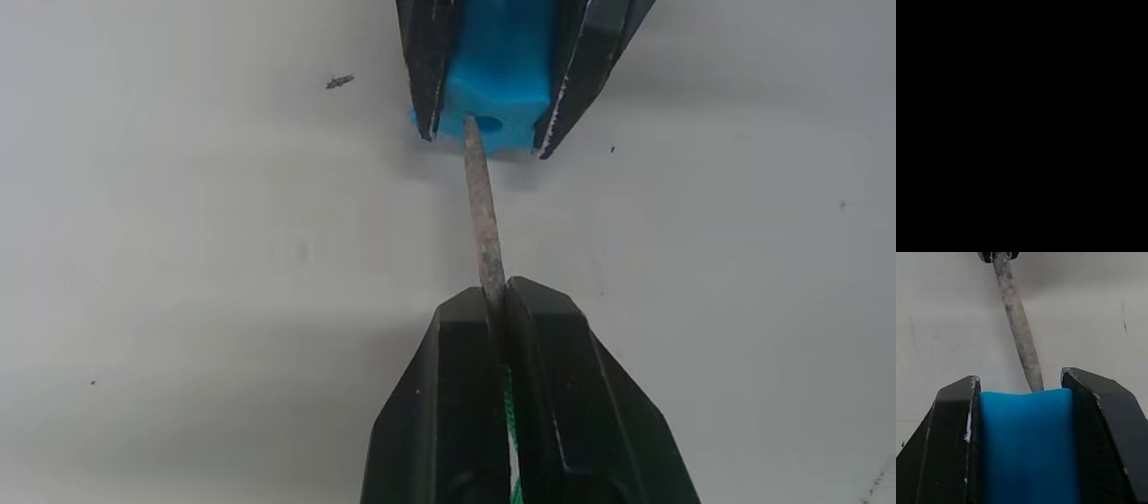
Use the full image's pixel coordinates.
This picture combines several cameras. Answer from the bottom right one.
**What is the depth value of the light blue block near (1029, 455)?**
Maybe 0.083 meters.

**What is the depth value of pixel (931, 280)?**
Maybe 0.124 meters.

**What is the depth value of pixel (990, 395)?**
Maybe 0.089 meters.

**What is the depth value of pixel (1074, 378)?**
Maybe 0.090 meters.

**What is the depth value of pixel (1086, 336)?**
Maybe 0.125 meters.

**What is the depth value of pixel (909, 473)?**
Maybe 0.065 meters.

